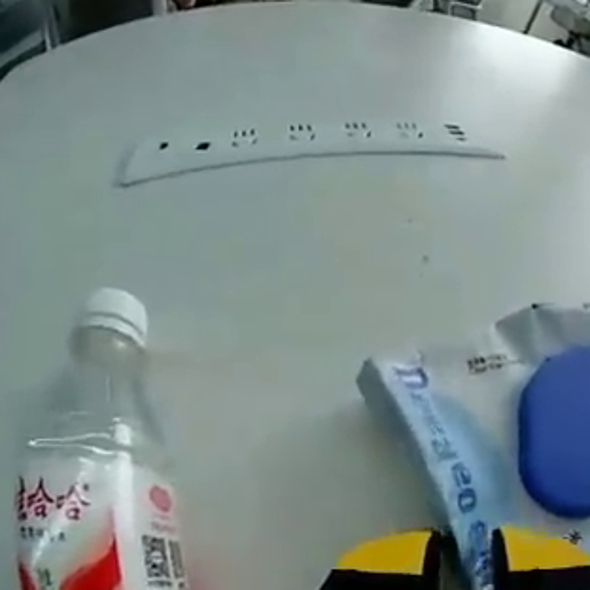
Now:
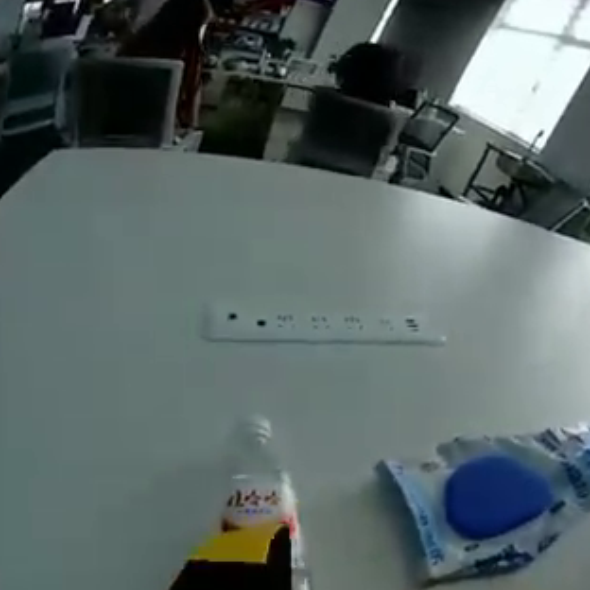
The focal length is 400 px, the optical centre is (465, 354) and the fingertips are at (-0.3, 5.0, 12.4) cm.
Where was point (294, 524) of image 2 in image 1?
[134, 532]
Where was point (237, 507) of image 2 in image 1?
[19, 521]
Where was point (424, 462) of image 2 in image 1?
[474, 354]
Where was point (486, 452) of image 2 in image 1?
out of view
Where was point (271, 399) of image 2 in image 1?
[196, 253]
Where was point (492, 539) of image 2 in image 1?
out of view
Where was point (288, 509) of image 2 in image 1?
[120, 514]
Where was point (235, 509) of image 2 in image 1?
[17, 525]
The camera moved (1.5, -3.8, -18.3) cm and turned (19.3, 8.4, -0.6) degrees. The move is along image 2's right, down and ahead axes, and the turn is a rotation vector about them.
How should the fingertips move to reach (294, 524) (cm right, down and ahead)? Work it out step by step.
In image 1: (134, 532)
Lens distortion: too large to triangulate
Depth ≈ 21.3 cm
Right of the camera ≈ -10.5 cm
Down from the camera ≈ 10.4 cm
Offset = (right, down, depth) − fingertips = (-10.5, 10.4, 21.3) − (-0.3, 5.0, 12.4) = (-10.2, 5.4, 8.9) cm
Between the fingers? no
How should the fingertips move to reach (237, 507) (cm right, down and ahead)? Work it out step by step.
In image 1: (19, 521)
Lens distortion: too large to triangulate
Depth ≈ 19.6 cm
Right of the camera ≈ -13.5 cm
Down from the camera ≈ 9.1 cm
Offset = (right, down, depth) − fingertips = (-13.5, 9.1, 19.6) − (-0.3, 5.0, 12.4) = (-13.2, 4.1, 7.2) cm
Between the fingers? no
